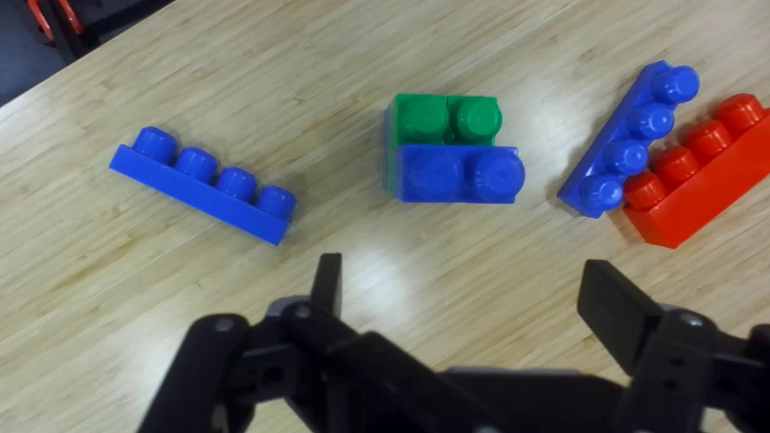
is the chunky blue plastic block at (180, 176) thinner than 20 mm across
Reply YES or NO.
NO
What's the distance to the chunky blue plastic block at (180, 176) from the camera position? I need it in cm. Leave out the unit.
31.5
